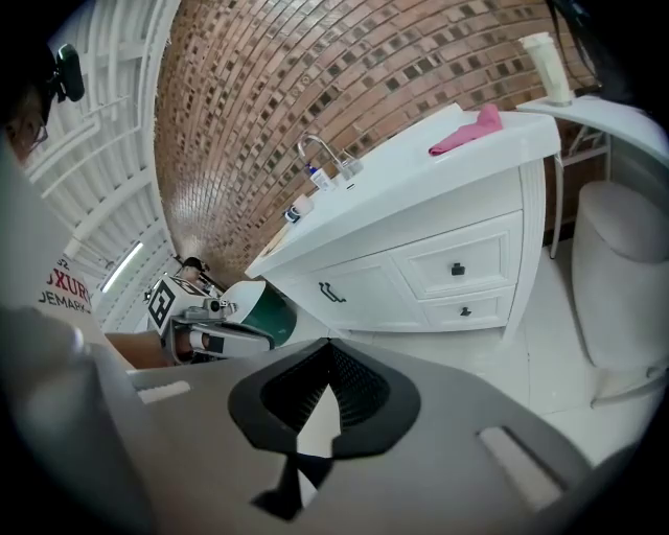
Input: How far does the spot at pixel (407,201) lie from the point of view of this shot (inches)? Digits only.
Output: 9.7
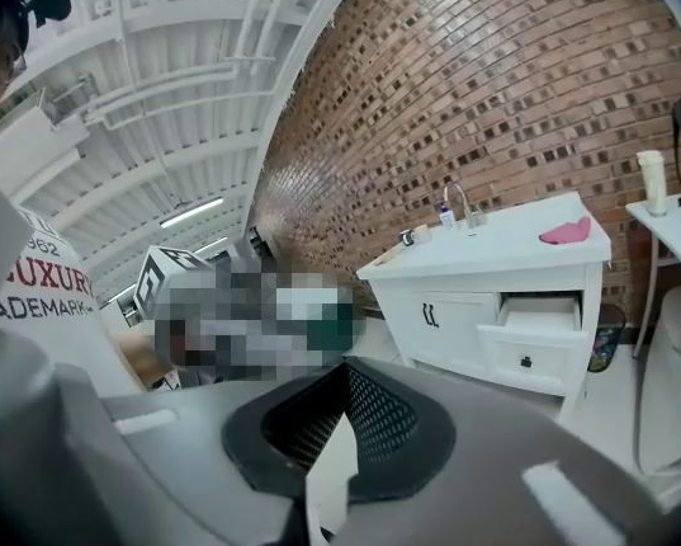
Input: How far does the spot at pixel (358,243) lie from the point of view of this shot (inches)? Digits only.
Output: 76.1
